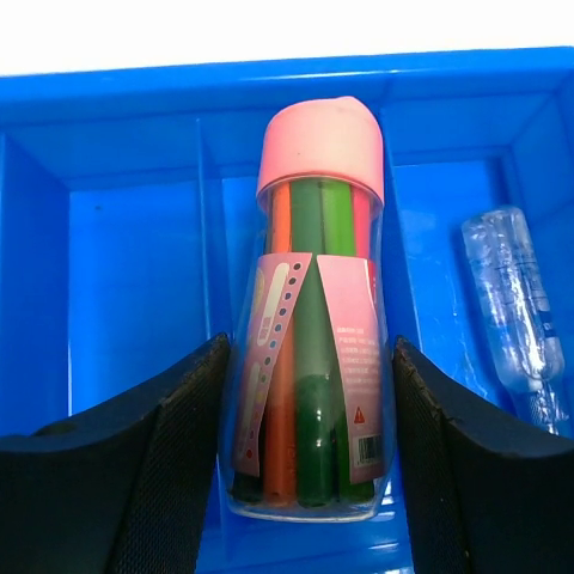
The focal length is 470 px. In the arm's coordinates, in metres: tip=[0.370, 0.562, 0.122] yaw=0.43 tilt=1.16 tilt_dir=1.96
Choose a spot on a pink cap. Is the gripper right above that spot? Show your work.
Pink cap: at (323, 146)
Spot straight below the gripper: (310, 346)
Offset right in the picture ≈ 0.002 m
Offset up in the picture ≈ 0.057 m
Picture right, in the arm's axes = (cos(yaw), sin(yaw)) = (cos(0.43), sin(0.43)) = (0.909, 0.417)
Picture up, in the arm's axes = (-sin(yaw), cos(yaw)) = (-0.417, 0.909)
Move = offset right × picture right + offset up × picture up = 0.002 × (0.909, 0.417) + 0.057 × (-0.417, 0.909) = (-0.022, 0.053) m
New position = tip + move = (0.370, 0.562) + (-0.022, 0.053) = (0.348, 0.615) m
Length of the move = √((-0.022)² + 0.053²) = 0.057 m
Lined up (within 0.02 m)? 0.057 ≥ 0.02, so no
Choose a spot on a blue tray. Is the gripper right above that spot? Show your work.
Blue tray: at (307, 72)
Spot straight below the gripper: (310, 346)
Offset right in the picture ≈ -0.002 m
Offset up in the picture ≈ 0.113 m
Picture right, in the arm's axes = (cos(yaw), sin(yaw)) = (cos(0.43), sin(0.43)) = (0.909, 0.417)
Picture up, in the arm's axes = (-sin(yaw), cos(yaw)) = (-0.417, 0.909)
Move = offset right × picture right + offset up × picture up = -0.002 × (0.909, 0.417) + 0.113 × (-0.417, 0.909) = (-0.049, 0.102) m
New position = tip + move = (0.370, 0.562) + (-0.049, 0.102) = (0.321, 0.664) m
Length of the move = √((-0.049)² + 0.102²) = 0.113 m
Lined up (within 0.02 m)? 0.113 ≥ 0.02, so no
